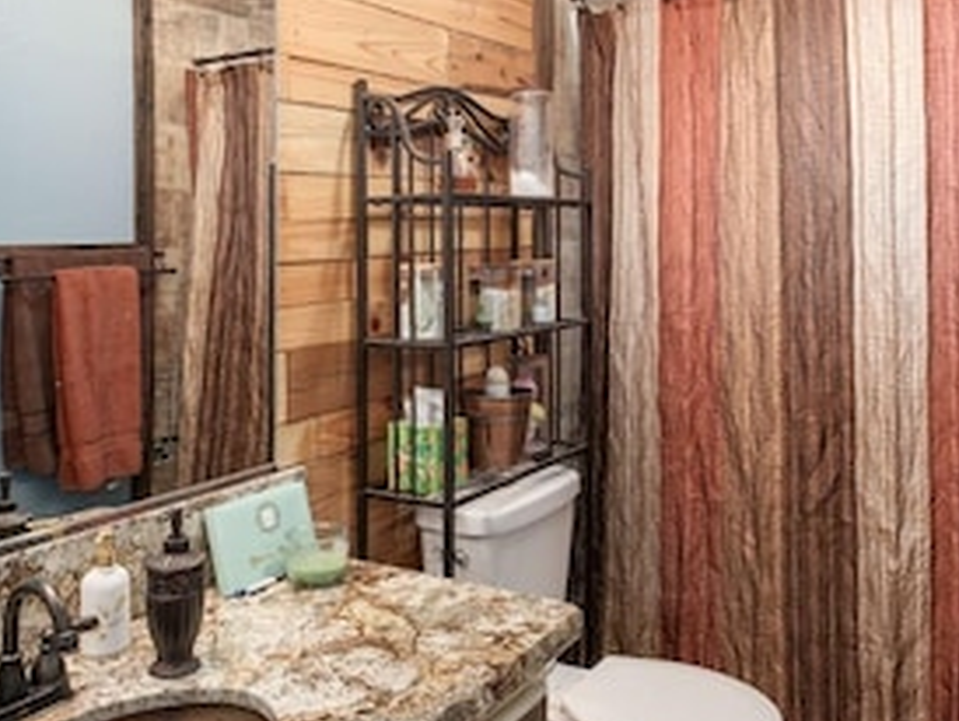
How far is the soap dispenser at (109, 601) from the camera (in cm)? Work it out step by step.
Opposite edges: (106, 529), (105, 658)
Physical size: about 17.3 cm
Size in the image = sqrt((106 - 105)^2 + (658 - 529)^2) = 129 px
Focal length: about 960 px
Depth = focal length * physical size / size in the image = 960 * 17.3 / 129 = 128.7 cm
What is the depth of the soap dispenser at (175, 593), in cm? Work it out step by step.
Opposite edges: (175, 508), (175, 679)
Physical size: about 22.1 cm
Size in the image = 679 - 508 = 171 px
Depth = focal length * physical size / size in the image = 960 * 22.1 / 171 = 124.1 cm
